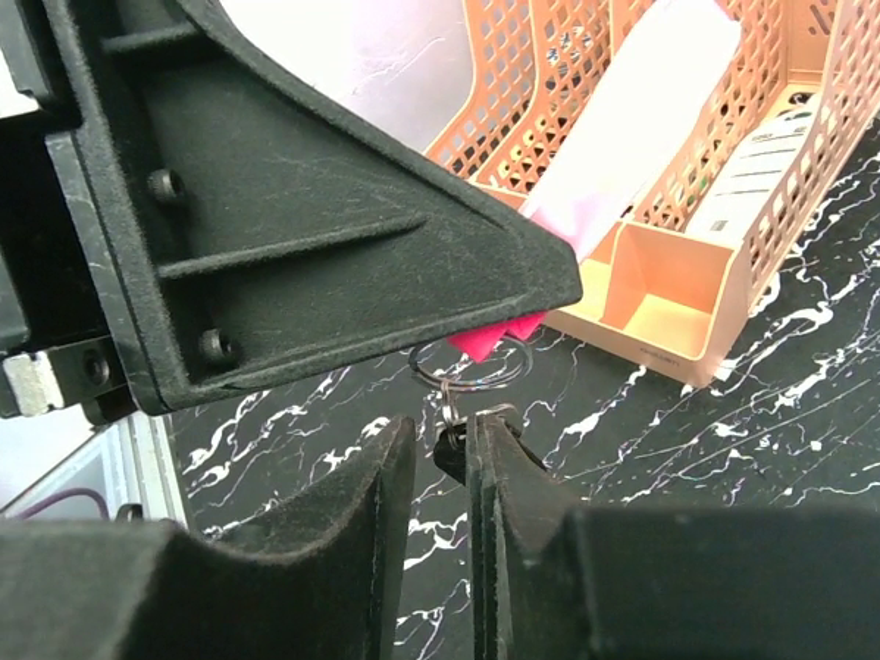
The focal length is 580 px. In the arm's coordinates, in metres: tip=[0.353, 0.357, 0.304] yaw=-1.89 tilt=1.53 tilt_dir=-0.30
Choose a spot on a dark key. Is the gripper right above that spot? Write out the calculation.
Dark key: at (450, 446)
Going straight down, the gripper lands at: (439, 423)
Offset right in the image ≈ 0.000 m
Offset up in the image ≈ -0.003 m
Image right, in the arm's axes = (cos(yaw), sin(yaw)) = (cos(-1.89), sin(-1.89)) = (-0.314, -0.949)
Image up, in the arm's axes = (-sin(yaw), cos(yaw)) = (0.949, -0.314)
Move = offset right × image right + offset up × image up = 0.000 × (-0.314, -0.949) + (-0.003) × (0.949, -0.314) = (-0.003, 0.001) m
New position = tip + move = (0.353, 0.357) + (-0.003, 0.001) = (0.350, 0.358) m
Length of the move = √((-0.003)² + 0.001²) = 0.003 m
Lined up (within 0.02 m)? 0.003 < 0.02, so yes
